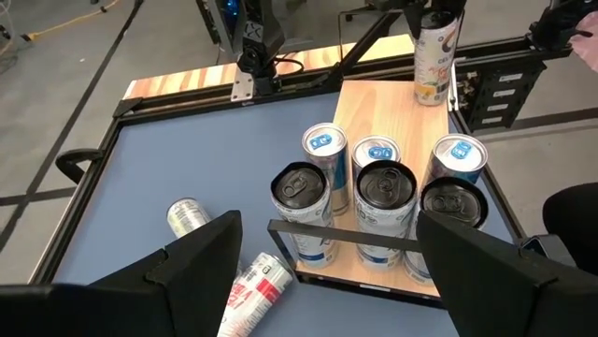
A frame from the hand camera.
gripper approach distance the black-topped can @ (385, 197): 15 cm
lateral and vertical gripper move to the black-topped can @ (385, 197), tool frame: 6 cm right and 6 cm down
